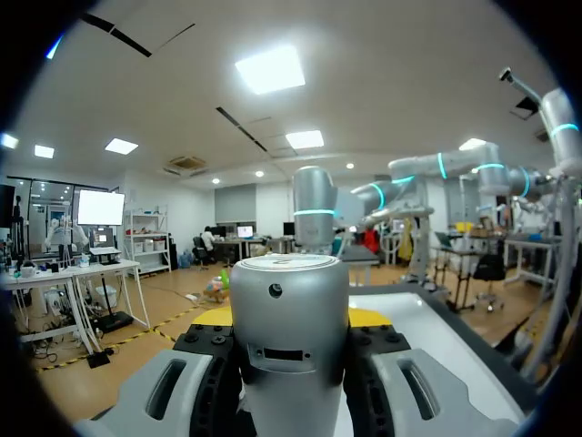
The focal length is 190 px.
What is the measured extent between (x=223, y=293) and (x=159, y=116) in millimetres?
2700

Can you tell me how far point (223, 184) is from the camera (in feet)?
17.382

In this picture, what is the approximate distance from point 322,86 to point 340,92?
262mm

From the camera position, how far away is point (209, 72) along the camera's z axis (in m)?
1.397

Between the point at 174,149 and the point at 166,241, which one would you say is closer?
the point at 174,149

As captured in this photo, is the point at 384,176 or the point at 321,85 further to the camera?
the point at 384,176

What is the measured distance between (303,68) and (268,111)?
0.927m

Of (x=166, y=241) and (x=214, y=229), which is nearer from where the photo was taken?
(x=166, y=241)

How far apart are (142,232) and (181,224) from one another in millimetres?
1367

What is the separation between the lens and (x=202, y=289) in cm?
294.1

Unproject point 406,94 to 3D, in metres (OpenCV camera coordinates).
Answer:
(1.407, -1.665, 1.733)

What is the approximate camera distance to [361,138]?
10.466 ft

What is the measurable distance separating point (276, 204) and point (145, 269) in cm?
384.9

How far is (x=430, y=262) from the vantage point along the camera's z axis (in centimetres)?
352.4

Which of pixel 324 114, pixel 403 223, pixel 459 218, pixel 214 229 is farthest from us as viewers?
pixel 214 229

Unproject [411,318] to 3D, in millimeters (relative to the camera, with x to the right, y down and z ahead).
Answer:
(343, 276, 447)

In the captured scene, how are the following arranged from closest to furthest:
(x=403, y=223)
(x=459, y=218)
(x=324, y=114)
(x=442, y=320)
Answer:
1. (x=442, y=320)
2. (x=324, y=114)
3. (x=459, y=218)
4. (x=403, y=223)

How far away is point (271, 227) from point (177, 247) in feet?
8.987

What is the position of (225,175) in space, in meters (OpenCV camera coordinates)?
(-1.845, -1.301, 4.706)

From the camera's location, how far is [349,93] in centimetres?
193.3

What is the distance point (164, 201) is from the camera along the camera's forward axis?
13.939ft

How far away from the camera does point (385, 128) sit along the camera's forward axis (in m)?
2.721

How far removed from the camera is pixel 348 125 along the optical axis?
2.731 m
